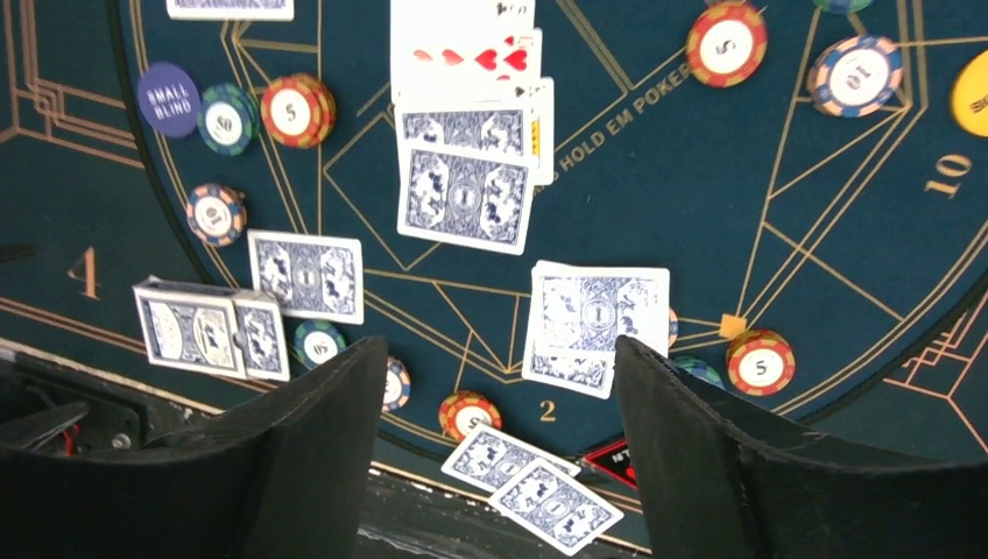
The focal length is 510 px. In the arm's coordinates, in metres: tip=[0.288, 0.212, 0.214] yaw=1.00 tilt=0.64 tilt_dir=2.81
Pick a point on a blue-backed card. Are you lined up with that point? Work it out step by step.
Blue-backed card: pixel (307, 267)
Spot straight below the gripper: (551, 269)
Error right in the image ≈ -0.179 m
Error up in the image ≈ -0.003 m
Image right, in the arm's axes = (cos(yaw), sin(yaw)) = (cos(1.00), sin(1.00)) = (0.540, 0.841)
Image up, in the arm's axes = (-sin(yaw), cos(yaw)) = (-0.841, 0.540)
Move = error right * image right + error up * image up = -0.179 * (0.540, 0.841) + (-0.003) * (-0.841, 0.540) = (-0.094, -0.152) m
Target = tip + move = (0.288, 0.212) + (-0.094, -0.152) = (0.194, 0.060) m
Length of the move = sqrt((-0.094)^2 + (-0.152)^2) = 0.179 m
Lined up (within 0.02 m)? 0.179 >= 0.02, so no
